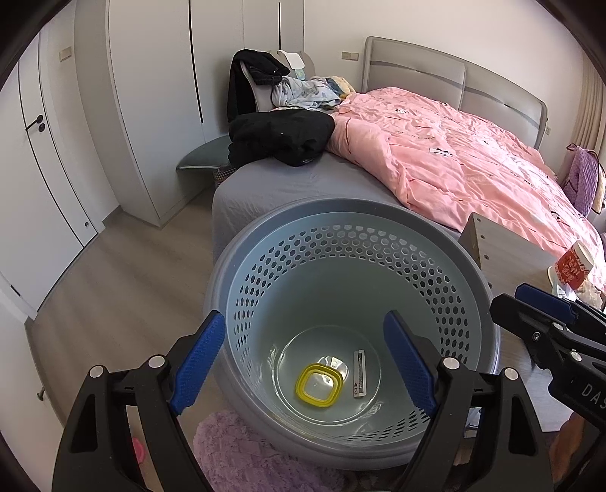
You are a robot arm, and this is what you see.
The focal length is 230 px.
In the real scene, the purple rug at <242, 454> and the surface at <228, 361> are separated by 8.5 inches, point to point.
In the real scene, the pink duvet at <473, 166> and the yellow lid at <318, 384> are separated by 32.2 inches, point to point.
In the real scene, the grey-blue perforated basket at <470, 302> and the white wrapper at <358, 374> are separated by 9.2 inches, point to point.
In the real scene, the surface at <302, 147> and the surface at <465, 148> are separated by 30.7 inches, point to point.
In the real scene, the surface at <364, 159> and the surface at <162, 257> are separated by 41.3 inches, point to point.
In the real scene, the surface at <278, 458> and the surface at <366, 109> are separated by 55.3 inches, point to point.
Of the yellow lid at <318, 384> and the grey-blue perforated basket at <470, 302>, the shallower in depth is the grey-blue perforated basket.
